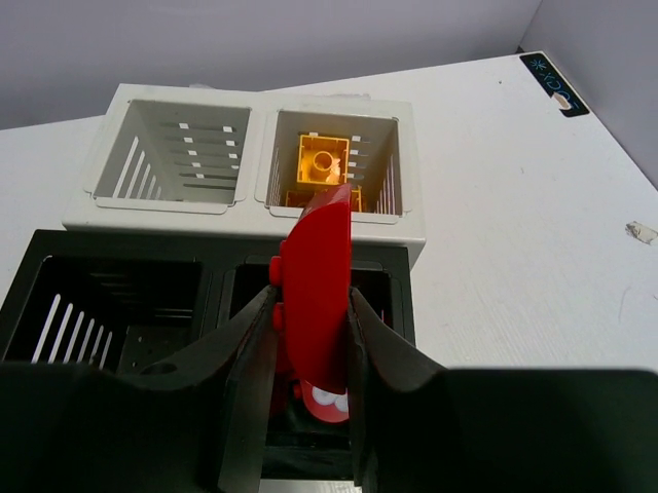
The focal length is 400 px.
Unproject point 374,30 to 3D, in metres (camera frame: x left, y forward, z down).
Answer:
(-0.053, 0.464, -0.258)

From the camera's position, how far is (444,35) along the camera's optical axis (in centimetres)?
49.7

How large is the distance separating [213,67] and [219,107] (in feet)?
0.770

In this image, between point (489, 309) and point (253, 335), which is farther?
point (489, 309)

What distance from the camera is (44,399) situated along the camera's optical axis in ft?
0.107

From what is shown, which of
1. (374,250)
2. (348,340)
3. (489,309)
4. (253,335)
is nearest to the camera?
(253,335)

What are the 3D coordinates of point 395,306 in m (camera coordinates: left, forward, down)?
(-0.031, 0.192, 0.026)

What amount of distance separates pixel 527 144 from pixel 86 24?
0.456m

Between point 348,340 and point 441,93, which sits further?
point 441,93

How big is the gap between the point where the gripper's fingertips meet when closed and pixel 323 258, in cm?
3.0

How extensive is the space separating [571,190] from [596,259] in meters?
0.079

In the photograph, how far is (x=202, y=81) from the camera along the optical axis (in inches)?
17.88

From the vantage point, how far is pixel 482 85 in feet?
1.552

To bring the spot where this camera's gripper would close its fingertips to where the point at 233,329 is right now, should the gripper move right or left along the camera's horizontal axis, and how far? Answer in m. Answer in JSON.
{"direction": "left", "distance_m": 0.018}

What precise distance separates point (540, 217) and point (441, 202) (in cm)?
9.7

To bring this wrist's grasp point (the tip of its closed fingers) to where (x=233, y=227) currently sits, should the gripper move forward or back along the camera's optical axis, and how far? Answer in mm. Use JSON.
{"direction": "forward", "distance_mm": 57}

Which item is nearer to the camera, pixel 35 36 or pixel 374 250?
pixel 374 250

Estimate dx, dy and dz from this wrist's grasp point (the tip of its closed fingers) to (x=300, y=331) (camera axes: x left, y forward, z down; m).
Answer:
(0.003, -0.019, 0.009)

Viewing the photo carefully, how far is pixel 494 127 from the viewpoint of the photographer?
17.34 inches

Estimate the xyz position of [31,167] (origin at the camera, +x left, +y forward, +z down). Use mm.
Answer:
(281, 375, -80)

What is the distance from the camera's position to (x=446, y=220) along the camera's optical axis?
377 millimetres

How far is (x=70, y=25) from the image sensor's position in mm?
371

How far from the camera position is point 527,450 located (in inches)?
1.17

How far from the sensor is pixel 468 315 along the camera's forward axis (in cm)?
33.2

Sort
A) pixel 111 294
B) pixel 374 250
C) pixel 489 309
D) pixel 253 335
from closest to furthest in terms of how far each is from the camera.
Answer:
pixel 253 335 < pixel 374 250 < pixel 111 294 < pixel 489 309

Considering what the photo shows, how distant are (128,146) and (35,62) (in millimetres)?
250

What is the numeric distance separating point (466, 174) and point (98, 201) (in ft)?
1.083
